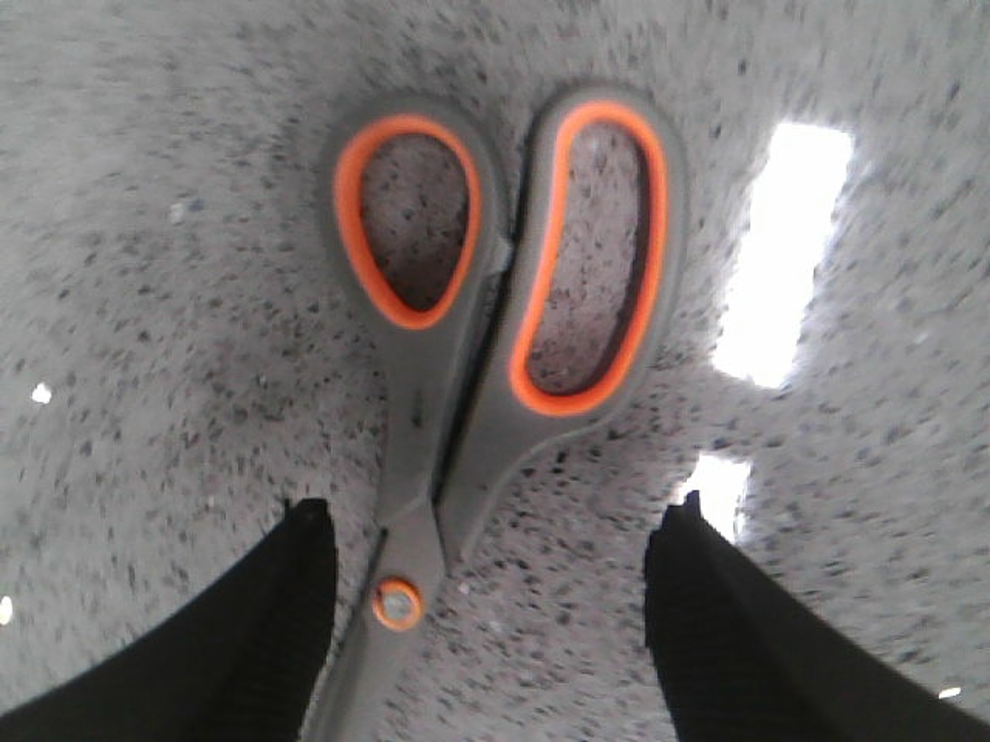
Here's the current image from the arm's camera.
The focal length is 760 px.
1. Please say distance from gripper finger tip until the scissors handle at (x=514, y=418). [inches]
2.0 in
